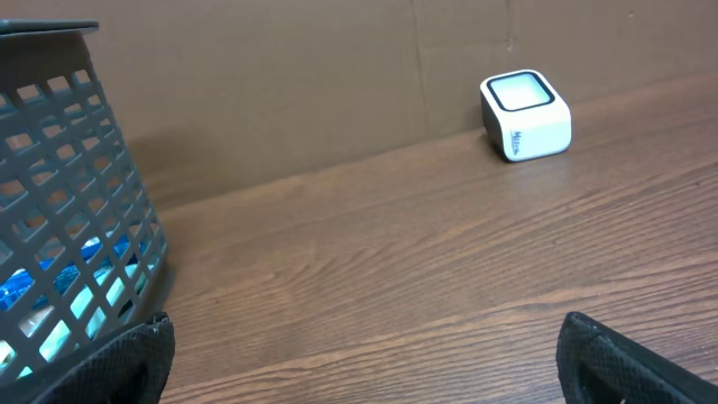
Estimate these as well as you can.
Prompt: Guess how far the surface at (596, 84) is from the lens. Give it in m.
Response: Approximately 0.618m.

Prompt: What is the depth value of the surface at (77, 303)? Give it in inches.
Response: Approximately 10.1in.

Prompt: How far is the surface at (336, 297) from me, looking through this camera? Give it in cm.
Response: Approximately 35.3cm.

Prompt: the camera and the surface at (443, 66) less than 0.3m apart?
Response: No.

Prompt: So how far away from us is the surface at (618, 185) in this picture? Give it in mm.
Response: Approximately 402mm.

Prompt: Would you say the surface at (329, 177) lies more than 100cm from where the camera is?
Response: No.

